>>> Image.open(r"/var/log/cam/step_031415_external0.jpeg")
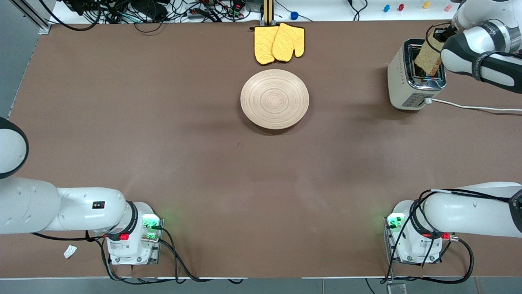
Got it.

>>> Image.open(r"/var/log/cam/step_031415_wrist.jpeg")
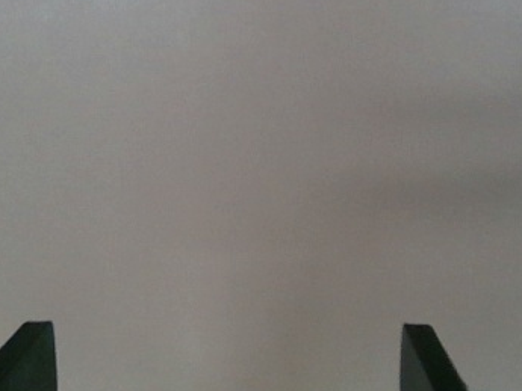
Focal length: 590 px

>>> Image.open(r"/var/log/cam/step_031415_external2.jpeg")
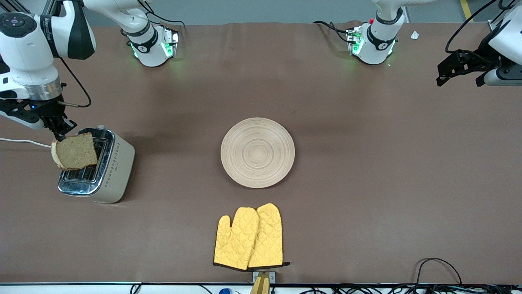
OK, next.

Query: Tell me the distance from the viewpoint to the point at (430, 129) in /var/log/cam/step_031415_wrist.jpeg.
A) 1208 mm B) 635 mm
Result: B
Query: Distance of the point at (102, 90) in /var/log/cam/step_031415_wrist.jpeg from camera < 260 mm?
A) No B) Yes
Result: A
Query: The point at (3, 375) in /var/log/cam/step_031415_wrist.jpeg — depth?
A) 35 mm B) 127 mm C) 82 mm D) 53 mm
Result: B
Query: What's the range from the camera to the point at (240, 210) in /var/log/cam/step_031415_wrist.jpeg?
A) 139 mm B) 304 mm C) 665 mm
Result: C
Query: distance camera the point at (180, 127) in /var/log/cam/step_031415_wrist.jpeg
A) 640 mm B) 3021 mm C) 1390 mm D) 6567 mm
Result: A
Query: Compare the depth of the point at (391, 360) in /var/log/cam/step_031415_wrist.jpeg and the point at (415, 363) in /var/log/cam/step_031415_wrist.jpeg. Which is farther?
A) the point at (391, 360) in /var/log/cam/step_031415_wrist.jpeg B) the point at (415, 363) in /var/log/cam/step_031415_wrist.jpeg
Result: A
